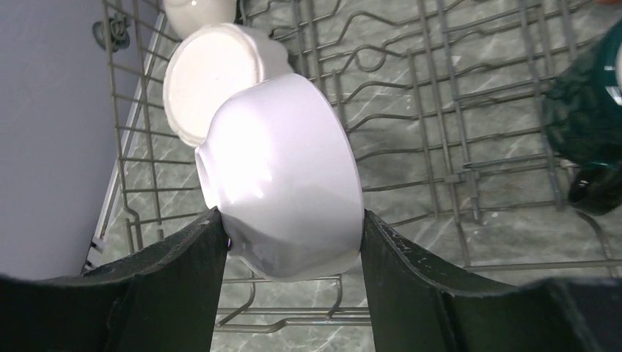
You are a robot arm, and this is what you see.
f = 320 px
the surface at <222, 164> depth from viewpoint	0.13 metres.
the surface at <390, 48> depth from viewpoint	0.29 metres.
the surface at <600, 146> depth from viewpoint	0.18 metres.
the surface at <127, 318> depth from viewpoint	0.06 metres.
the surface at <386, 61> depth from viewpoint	0.29 metres.
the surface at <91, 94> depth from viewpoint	0.39 metres.
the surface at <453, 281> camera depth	0.07 metres.
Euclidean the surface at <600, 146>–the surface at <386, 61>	0.17 metres.
